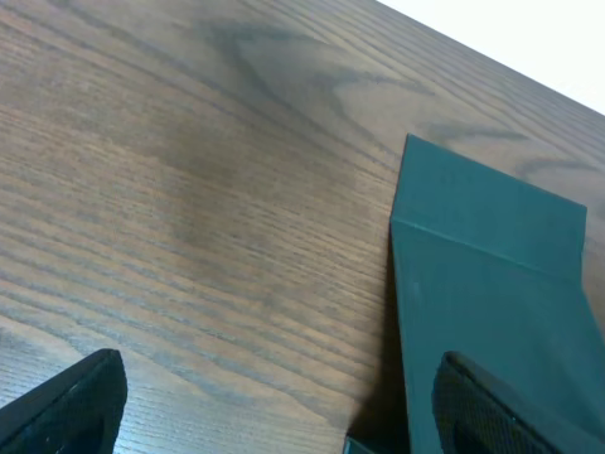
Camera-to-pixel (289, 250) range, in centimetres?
30.0

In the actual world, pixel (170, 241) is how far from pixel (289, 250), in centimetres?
8.4

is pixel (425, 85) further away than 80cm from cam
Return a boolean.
False

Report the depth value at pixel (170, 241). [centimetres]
27.3

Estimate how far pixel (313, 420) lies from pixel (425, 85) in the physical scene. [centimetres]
29.1

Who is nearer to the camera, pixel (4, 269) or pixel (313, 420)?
pixel (4, 269)

